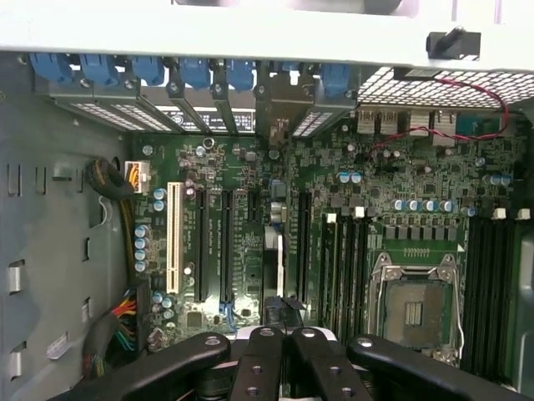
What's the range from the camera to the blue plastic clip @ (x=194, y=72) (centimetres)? It's 13.8cm away.
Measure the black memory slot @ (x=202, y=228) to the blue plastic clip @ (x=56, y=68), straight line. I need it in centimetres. The distance is about 14.9cm.
